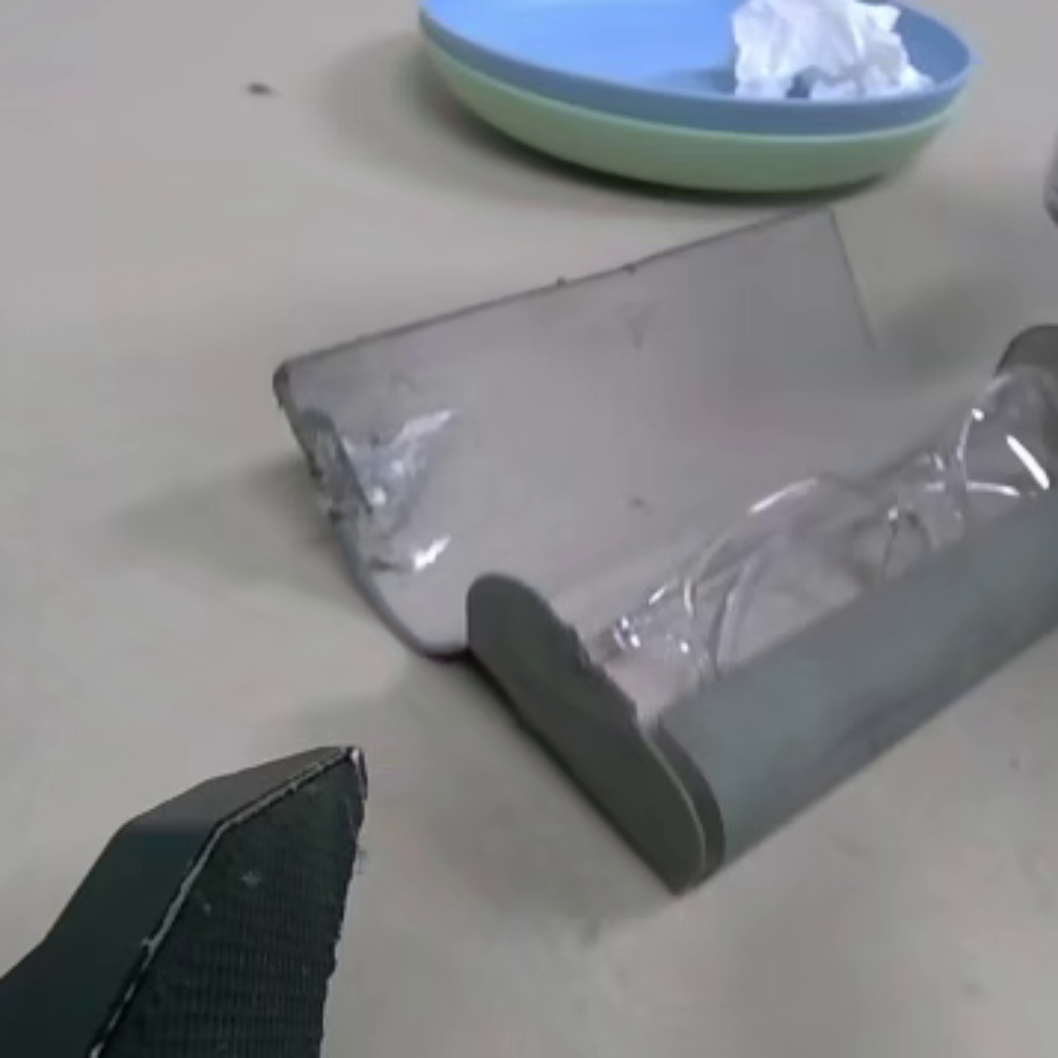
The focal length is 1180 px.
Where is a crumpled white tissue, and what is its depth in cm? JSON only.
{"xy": [816, 31], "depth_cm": 38.1}
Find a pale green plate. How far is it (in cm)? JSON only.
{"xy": [691, 155], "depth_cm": 34.3}
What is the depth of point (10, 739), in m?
0.178
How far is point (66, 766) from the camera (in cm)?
17.6
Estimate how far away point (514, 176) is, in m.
0.357
